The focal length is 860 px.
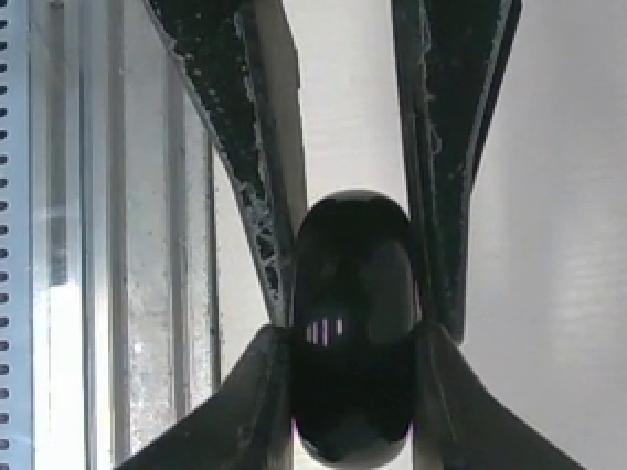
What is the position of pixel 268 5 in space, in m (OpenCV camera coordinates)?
(-0.008, -0.040, 0.149)

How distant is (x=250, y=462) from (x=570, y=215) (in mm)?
256

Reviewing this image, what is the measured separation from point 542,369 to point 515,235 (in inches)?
2.05

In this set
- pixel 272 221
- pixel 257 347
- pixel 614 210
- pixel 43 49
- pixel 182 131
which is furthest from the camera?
pixel 43 49

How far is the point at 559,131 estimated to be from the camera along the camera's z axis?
32.6 centimetres

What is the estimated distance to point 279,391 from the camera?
117mm

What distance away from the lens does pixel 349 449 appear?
5.42 inches

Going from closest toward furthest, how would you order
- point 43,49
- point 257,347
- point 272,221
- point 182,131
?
point 257,347 → point 272,221 → point 182,131 → point 43,49

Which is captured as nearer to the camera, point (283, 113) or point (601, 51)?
point (283, 113)

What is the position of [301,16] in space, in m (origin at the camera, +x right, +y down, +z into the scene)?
(-0.005, -0.093, 0.369)

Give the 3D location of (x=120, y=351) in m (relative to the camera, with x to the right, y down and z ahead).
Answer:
(-0.084, 0.051, 0.382)

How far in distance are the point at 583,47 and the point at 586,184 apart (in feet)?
0.176

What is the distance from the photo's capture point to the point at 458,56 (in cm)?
13.2

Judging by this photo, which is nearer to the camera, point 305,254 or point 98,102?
point 305,254

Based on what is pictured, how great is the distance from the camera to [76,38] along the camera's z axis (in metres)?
0.408

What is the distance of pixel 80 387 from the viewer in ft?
1.267

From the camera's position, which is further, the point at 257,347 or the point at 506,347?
the point at 506,347

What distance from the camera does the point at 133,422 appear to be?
376 mm

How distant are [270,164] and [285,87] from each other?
2.1cm

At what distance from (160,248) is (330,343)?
257 millimetres

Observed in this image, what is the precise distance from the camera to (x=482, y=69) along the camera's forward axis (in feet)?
0.438

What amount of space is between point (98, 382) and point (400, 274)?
27.2cm

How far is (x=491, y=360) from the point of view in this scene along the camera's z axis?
0.325 metres
